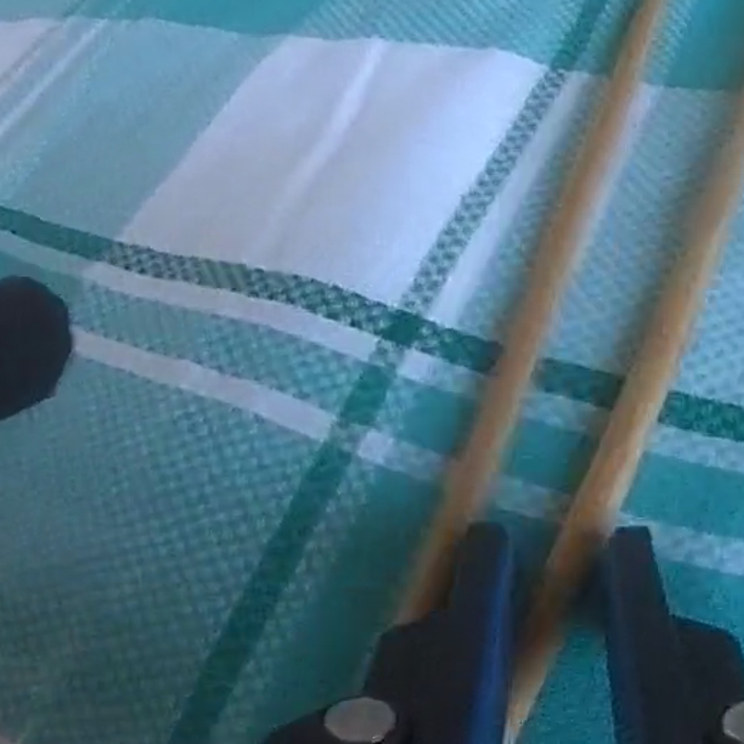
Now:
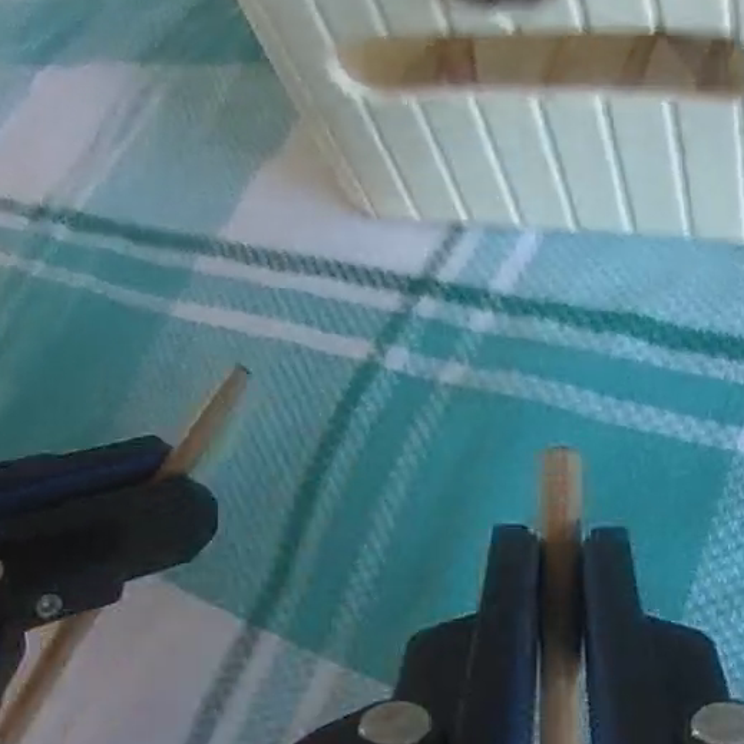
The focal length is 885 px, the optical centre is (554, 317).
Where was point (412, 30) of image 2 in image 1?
out of view
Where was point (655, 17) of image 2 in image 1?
out of view
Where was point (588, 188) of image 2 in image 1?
out of view
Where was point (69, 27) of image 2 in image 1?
out of view
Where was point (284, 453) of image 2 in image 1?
out of view
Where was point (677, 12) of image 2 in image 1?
out of view
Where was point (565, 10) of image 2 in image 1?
out of view
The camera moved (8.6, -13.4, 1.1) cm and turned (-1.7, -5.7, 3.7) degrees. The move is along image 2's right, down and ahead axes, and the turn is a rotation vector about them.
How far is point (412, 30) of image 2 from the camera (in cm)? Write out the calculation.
In image 1: out of view, so can't triangulate
Estimated depth: about 18.1 cm
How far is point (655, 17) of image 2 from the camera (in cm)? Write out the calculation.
In image 1: out of view, so can't triangulate
Estimated depth: about 16.2 cm
